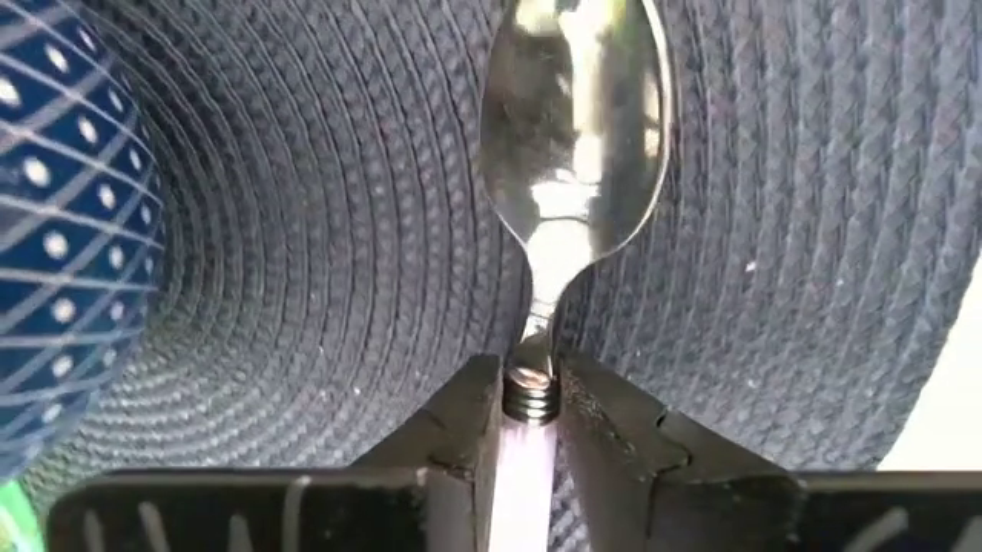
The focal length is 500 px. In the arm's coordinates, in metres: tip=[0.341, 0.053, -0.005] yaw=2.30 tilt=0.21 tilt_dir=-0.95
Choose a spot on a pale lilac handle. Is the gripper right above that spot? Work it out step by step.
Pale lilac handle: pixel (523, 483)
Where the gripper would land: (535, 363)
Error right in the picture ≈ 0.000 m
Error up in the picture ≈ -0.019 m
Picture right, in the arm's axes = (cos(yaw), sin(yaw)) = (cos(2.30), sin(2.30)) = (-0.666, 0.746)
Picture up, in the arm's axes = (-sin(yaw), cos(yaw)) = (-0.746, -0.666)
Move = error right * picture right + error up * picture up = 0.000 * (-0.666, 0.746) + (-0.019) * (-0.746, -0.666) = (0.014, 0.013) m
Goal = tip + move = (0.341, 0.053) + (0.014, 0.013) = (0.355, 0.066) m
Length of the move = sqrt(0.014^2 + 0.013^2) = 0.019 m
Lined up (within 0.02 m)? 0.019 < 0.02, so yes
